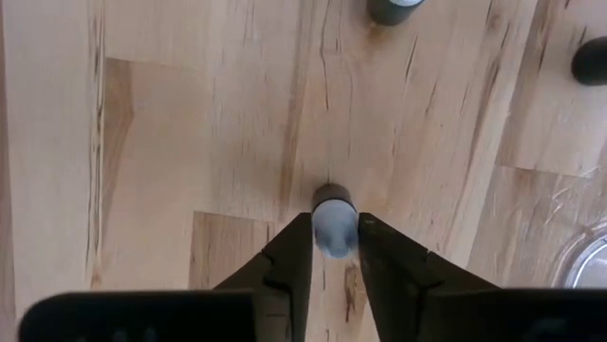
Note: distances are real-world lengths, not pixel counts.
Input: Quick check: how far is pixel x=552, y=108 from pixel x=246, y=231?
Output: about 14.8 centimeters
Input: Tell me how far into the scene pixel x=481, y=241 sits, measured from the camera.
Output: about 14.6 centimeters
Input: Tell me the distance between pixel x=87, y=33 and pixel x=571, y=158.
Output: about 22.1 centimeters
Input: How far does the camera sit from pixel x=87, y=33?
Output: about 13.4 centimeters
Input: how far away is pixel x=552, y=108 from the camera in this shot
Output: about 13.3 centimeters
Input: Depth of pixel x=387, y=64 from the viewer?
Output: about 13.2 centimeters
